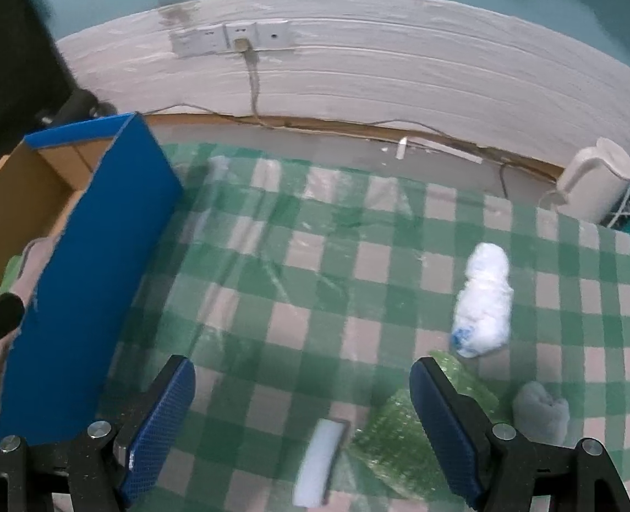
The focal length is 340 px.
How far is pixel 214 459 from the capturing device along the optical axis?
213 millimetres

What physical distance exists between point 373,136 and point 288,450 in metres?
0.826

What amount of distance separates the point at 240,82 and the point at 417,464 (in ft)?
3.059

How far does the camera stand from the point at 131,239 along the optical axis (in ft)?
0.886

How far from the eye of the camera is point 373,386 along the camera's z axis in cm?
24.7

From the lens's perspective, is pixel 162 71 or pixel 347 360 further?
pixel 162 71

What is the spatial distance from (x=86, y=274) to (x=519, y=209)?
0.389m

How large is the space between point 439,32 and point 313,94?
368mm

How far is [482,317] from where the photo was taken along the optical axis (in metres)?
0.227

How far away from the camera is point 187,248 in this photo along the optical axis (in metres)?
0.291

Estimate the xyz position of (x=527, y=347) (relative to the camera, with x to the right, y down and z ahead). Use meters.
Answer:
(0.190, 0.078, 0.252)

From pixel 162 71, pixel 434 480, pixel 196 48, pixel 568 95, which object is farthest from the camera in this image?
pixel 162 71

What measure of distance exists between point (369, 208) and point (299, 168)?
0.260ft

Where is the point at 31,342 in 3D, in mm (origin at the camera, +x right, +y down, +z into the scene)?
(-187, 55, 161)

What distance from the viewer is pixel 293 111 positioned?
2.930 feet

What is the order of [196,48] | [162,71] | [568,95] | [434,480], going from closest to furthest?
1. [434,480]
2. [568,95]
3. [196,48]
4. [162,71]

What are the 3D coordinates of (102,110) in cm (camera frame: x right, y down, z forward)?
(-73.8, -52.4, 94.8)

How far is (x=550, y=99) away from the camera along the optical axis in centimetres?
60.5

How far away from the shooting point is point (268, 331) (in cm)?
26.5

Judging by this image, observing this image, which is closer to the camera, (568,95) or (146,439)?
(146,439)

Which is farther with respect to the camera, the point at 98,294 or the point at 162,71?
the point at 162,71

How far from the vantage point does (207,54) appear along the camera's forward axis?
765 mm

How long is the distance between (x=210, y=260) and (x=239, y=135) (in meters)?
0.765
